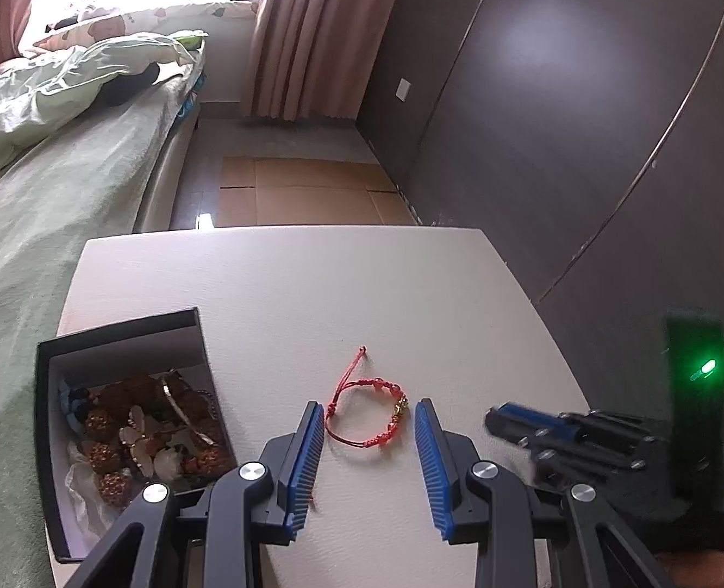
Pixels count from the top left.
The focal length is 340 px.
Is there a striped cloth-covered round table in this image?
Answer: No.
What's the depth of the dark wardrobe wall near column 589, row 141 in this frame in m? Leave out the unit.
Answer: 0.528
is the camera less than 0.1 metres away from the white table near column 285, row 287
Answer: No.
